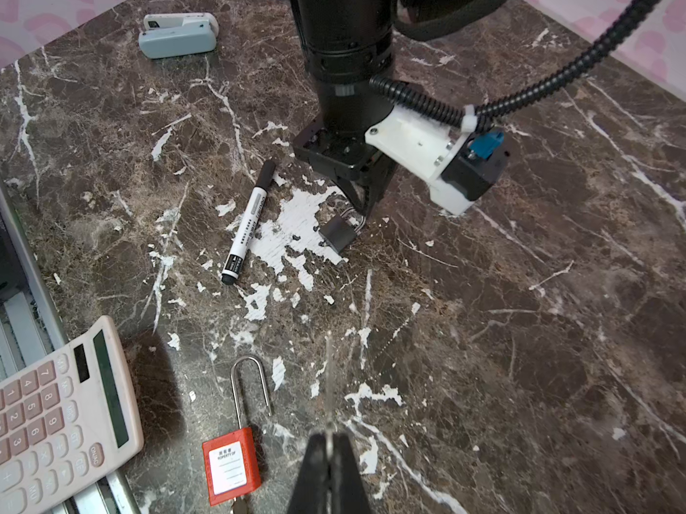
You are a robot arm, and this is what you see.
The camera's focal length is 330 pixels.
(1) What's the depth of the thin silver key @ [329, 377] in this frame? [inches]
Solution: 12.0
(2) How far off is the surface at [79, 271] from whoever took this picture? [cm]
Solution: 34.8
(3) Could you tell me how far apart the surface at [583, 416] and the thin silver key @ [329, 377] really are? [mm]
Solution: 222
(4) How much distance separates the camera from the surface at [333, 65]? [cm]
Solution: 21.0
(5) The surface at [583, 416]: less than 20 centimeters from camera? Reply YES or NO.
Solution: NO.
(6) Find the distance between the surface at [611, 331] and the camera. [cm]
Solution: 31.6
